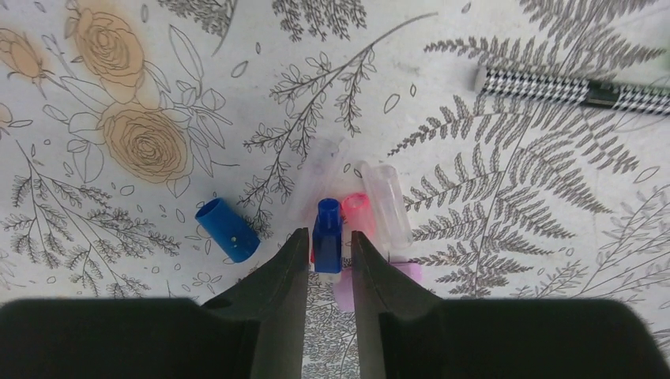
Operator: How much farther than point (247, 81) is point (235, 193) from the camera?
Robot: 1.2 inches
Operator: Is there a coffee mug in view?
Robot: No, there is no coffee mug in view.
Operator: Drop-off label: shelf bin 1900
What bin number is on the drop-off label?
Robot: The bin number is 1900.
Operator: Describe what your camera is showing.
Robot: Black gripper fingers are over a few small blue, pink and clear plastic pieces on a white surface printed with flowers and ferns, with a black-and-white patterned pen-like object at the upper right.
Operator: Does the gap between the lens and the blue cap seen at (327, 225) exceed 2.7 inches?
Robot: yes
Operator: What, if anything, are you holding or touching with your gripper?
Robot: Apparently a small dark blue plastic piece
